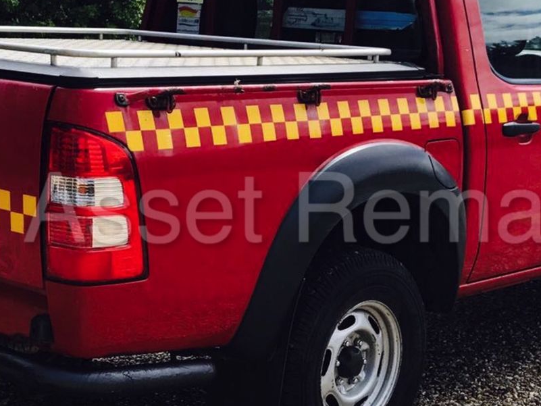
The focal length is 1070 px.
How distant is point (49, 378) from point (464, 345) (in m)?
2.87

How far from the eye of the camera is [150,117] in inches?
115

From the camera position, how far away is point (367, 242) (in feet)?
12.3

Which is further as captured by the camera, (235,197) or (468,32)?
(468,32)

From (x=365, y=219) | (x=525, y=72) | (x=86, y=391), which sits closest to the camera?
(x=86, y=391)

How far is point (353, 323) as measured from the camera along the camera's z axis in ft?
12.2

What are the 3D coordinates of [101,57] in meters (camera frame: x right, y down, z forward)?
(-0.47, -0.40, 2.96)

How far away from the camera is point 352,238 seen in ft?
11.7

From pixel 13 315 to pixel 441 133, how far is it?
1.68 metres

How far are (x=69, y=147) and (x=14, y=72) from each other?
0.34m

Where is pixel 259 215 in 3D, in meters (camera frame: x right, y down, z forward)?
(-0.03, 0.04, 3.26)

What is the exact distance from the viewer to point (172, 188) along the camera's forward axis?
2974mm

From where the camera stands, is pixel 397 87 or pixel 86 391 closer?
pixel 86 391

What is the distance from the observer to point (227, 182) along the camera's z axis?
123 inches

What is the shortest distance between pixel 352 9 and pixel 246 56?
3.26ft

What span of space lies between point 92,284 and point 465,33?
75.7 inches

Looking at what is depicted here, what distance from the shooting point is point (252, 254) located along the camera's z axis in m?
3.26

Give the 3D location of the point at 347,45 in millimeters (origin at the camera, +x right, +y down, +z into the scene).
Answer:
(314, -642, 4367)

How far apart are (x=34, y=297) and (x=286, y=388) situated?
35.3 inches

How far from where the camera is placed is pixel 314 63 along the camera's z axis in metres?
3.71

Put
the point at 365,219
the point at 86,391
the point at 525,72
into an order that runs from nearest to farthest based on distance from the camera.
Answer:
the point at 86,391, the point at 365,219, the point at 525,72

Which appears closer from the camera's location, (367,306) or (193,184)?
(193,184)

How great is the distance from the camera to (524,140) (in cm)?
426
